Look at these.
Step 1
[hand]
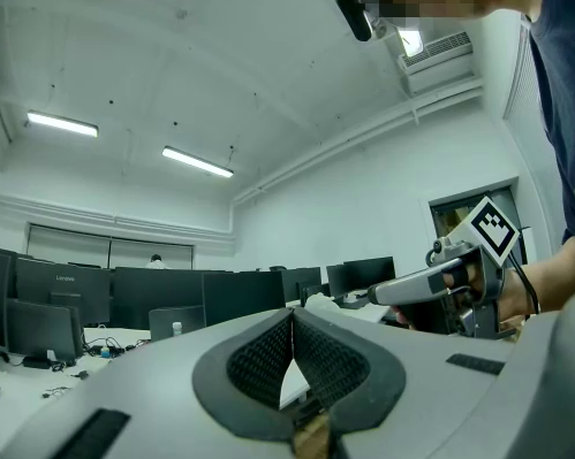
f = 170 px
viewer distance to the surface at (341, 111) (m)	2.28
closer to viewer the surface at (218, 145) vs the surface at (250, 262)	surface at (218, 145)
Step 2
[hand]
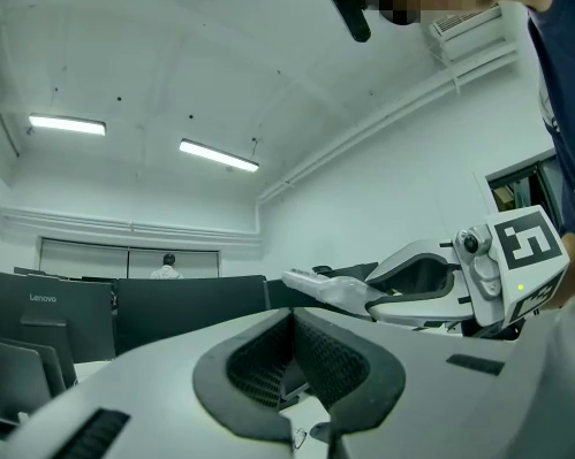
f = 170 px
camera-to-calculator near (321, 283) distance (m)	0.18
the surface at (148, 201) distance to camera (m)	2.63
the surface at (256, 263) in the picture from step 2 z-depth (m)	4.01
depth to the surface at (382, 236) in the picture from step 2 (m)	2.15
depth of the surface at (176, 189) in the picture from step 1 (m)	3.38
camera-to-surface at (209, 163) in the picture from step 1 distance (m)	2.58
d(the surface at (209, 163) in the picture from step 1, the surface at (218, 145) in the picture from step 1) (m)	0.61
